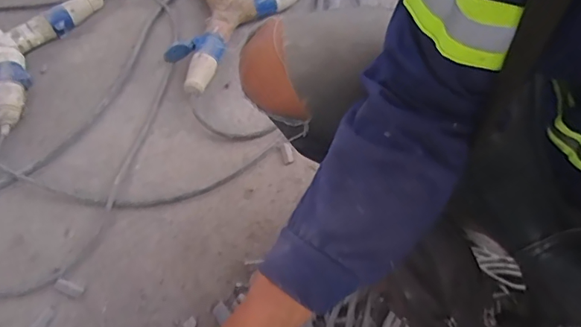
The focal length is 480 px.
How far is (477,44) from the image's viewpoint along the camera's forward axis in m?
0.32

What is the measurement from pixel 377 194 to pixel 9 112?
26.79 inches

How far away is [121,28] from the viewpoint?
93.2 centimetres

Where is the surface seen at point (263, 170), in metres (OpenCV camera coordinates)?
(-0.048, 0.011, 0.814)

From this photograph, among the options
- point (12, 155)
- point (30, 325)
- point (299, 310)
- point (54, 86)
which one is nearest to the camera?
point (299, 310)

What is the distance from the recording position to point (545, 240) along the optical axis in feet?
1.41

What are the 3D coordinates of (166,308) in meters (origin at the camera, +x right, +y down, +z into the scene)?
(-0.184, 0.213, 0.704)

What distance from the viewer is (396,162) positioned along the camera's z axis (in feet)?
1.22

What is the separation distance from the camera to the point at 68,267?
690mm

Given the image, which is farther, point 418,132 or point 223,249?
point 223,249

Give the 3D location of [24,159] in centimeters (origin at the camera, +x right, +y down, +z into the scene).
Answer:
(-44.0, -0.7, 75.5)

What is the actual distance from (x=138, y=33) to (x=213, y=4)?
0.16 m

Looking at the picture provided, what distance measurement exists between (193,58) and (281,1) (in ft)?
0.78

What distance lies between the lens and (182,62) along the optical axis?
34.91 inches

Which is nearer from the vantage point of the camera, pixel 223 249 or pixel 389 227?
pixel 389 227

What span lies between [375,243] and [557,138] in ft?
0.56

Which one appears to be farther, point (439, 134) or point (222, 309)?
point (222, 309)

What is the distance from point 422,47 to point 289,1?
0.69m

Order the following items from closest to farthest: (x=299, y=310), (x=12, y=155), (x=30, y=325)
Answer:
1. (x=299, y=310)
2. (x=30, y=325)
3. (x=12, y=155)

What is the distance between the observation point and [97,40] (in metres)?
0.90

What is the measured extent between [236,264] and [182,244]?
8.8cm

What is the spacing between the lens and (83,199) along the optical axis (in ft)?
2.47

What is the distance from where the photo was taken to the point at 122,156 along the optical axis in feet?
2.60
